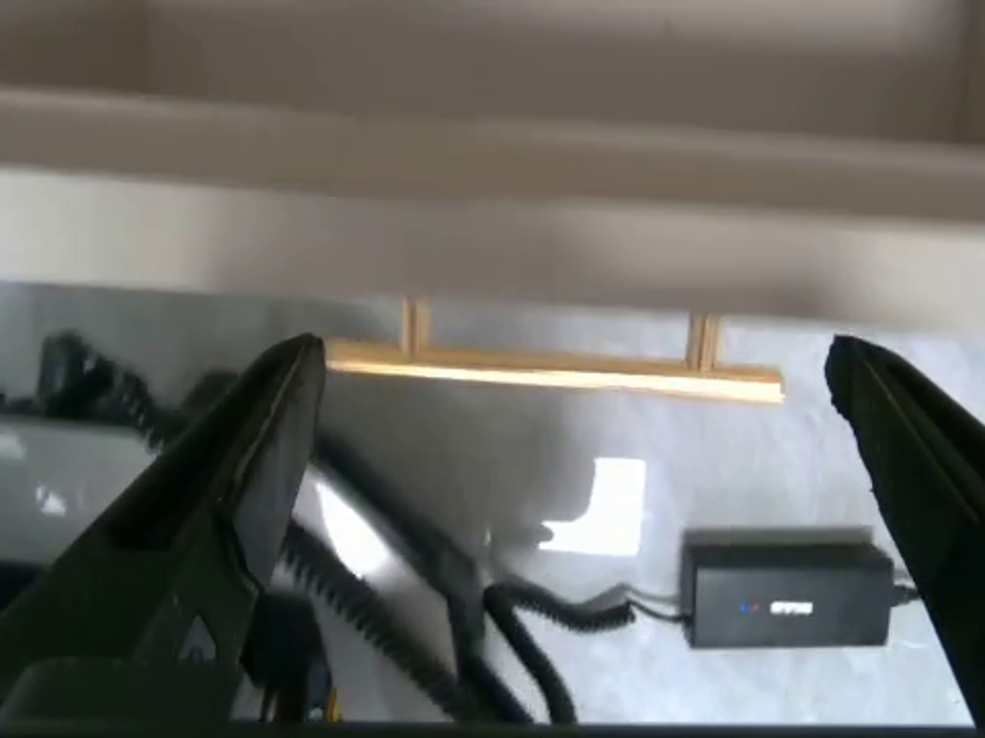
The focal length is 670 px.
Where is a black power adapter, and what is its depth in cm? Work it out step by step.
Location: (791, 587)
Opposite edges: (682, 595), (893, 595)
Apparent span = 893 − 682 = 211 px
True span ≈ 22.6 cm
Depth = focal length × true span / apparent span = 670 × 22.6 / 211 = 71.8 cm
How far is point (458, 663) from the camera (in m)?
0.487
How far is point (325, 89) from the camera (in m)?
0.273
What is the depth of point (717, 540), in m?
0.729
